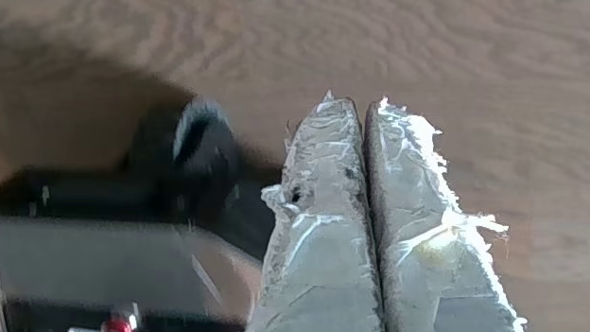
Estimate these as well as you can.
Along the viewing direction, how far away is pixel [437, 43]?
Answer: 23.0 inches
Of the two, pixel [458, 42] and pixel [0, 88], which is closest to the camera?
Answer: pixel [458, 42]
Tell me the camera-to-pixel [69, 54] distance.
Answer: 28.2 inches
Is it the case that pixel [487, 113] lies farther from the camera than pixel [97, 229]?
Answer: yes
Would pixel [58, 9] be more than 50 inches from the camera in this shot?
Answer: no
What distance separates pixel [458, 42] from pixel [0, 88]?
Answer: 22.3 inches
